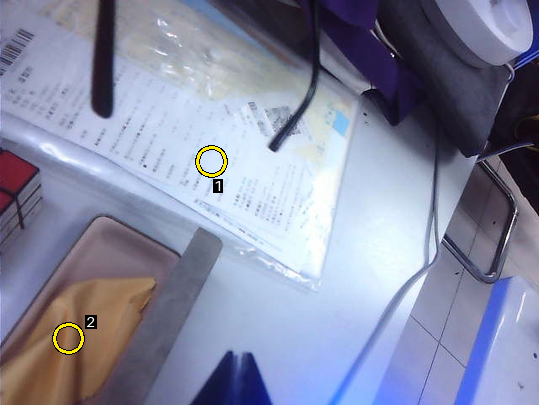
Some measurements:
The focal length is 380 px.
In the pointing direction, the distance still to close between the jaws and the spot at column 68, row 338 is 9 centimeters.
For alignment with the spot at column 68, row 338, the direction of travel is left.
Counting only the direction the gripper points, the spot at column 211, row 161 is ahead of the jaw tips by 21 centimeters.
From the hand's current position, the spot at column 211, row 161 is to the left.
